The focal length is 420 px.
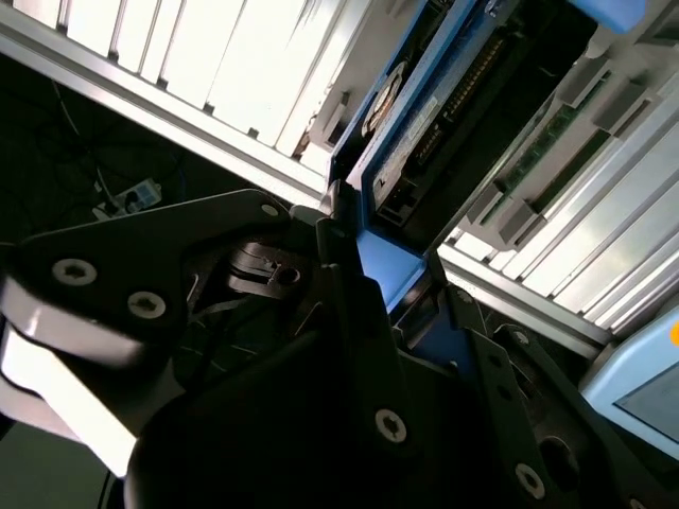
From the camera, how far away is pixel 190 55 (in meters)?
0.319

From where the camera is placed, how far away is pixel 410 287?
13.7 cm

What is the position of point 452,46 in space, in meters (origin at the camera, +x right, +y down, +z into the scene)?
(0.035, -0.064, 0.128)

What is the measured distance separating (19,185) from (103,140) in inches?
13.14

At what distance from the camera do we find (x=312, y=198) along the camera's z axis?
37.2cm

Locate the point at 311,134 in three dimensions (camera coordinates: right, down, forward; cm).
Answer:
(-2.1, -9.5, 33.8)

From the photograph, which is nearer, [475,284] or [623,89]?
[623,89]

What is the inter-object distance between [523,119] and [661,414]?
0.477 m

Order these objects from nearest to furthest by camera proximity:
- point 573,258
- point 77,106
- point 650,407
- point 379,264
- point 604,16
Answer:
point 604,16
point 379,264
point 573,258
point 650,407
point 77,106

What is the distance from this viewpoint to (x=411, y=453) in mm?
63

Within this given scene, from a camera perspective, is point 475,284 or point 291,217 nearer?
point 291,217

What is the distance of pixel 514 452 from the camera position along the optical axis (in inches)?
2.88

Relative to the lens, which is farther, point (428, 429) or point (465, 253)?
point (465, 253)

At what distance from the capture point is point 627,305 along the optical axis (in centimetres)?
40.9

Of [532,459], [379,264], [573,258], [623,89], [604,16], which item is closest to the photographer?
[532,459]

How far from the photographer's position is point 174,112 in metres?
0.341

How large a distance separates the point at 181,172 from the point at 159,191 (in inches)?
3.98

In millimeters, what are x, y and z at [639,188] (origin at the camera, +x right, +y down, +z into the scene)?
(254, -54, 350)

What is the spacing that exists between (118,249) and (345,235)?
2.32 inches

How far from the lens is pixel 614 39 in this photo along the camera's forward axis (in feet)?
0.954

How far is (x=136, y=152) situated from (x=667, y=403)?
1.313m

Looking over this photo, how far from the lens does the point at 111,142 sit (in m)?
1.220
